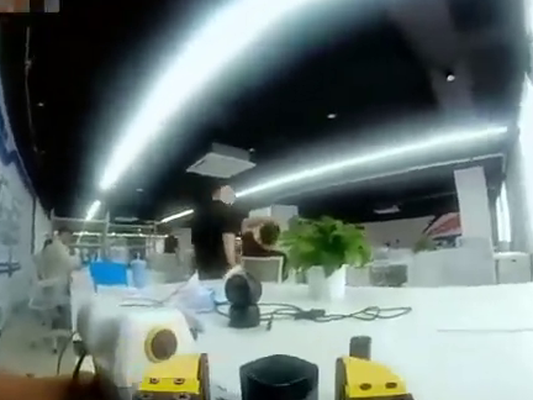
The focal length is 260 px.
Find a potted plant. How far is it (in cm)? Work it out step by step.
Position in the image: (321, 246)
Edge pixels: (301, 270), (360, 228)
Apparent size = sqrt((360 - 301)**2 + (270 - 228)**2) = 72 px
Real size ~ 27.4 cm
Depth = focal length * real size / apparent size = 260 * 27.4 / 72 = 98.9 cm
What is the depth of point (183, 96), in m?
2.45
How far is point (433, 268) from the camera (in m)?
1.24
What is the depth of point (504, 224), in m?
3.71
